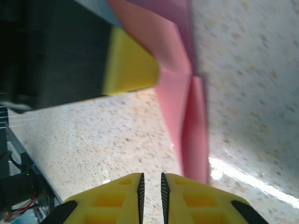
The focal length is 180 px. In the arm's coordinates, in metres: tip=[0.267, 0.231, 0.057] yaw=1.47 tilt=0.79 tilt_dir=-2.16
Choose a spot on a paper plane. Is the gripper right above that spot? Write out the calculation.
Paper plane: at (180, 107)
Where the gripper would land: (197, 156)
Gap right in the image ≈ -0.014 m
Gap up in the image ≈ 0.035 m
Image right, in the arm's axes = (cos(yaw), sin(yaw)) = (cos(1.47), sin(1.47)) = (0.101, 0.995)
Image up, in the arm's axes = (-sin(yaw), cos(yaw)) = (-0.995, 0.101)
Move = gap right × image right + gap up × image up = -0.014 × (0.101, 0.995) + 0.035 × (-0.995, 0.101) = (-0.036, -0.010) m
Goal = tip + move = (0.267, 0.231) + (-0.036, -0.010) = (0.231, 0.221) m
Distance to move = √((-0.036)² + (-0.010)²) = 0.037 m
Lined up (within 0.02 m)? 0.037 ≥ 0.02, so no
